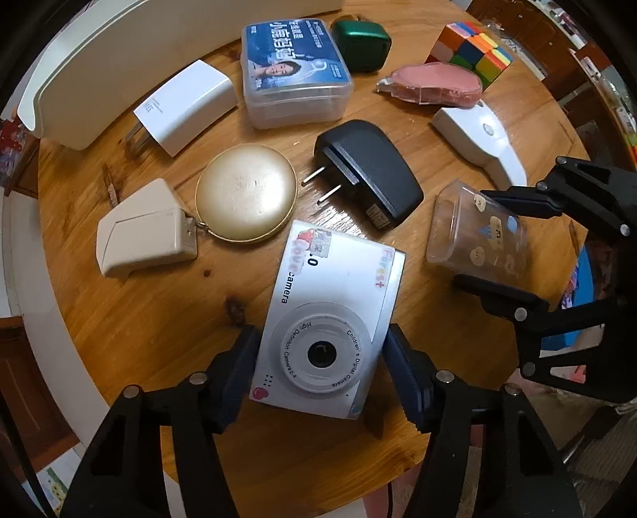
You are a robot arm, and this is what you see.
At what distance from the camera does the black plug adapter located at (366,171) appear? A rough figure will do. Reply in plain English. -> The black plug adapter located at (366,171) sits about 11 cm away.
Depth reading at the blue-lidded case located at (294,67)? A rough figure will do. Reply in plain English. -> About 10 cm.
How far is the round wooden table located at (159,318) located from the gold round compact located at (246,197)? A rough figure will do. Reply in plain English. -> approx 8 cm
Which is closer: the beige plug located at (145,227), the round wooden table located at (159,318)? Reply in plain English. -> The nearer one is the beige plug.
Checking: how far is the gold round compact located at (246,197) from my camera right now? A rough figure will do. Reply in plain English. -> Maybe 11 cm.
